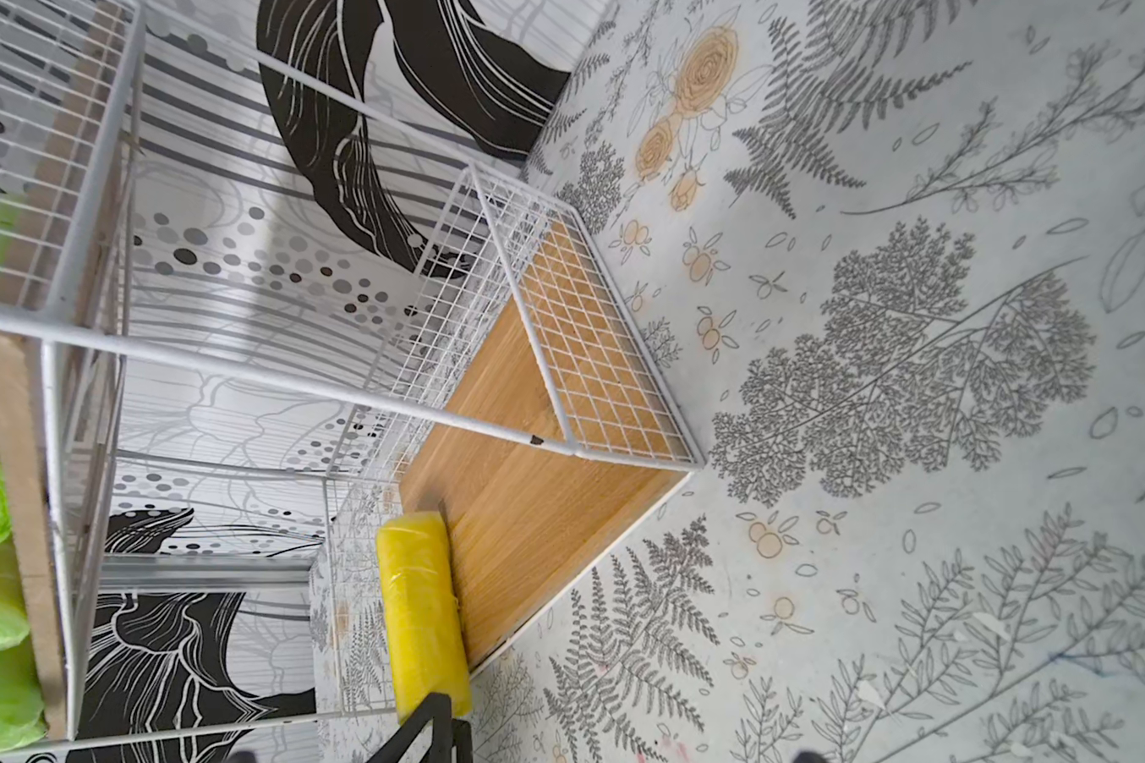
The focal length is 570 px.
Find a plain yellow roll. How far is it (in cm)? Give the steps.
Pixel: (415, 566)
Endpoints: (385, 621), (457, 612)
Apparent span = sqrt((457 - 385)^2 + (621 - 612)^2) = 73 px
Physical span ≈ 5.1 cm
Distance = focal length * physical span / apparent span = 570 * 5.1 / 73 = 39.8 cm
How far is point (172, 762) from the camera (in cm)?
66.7
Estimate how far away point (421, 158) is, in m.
0.449
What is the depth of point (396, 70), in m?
0.399
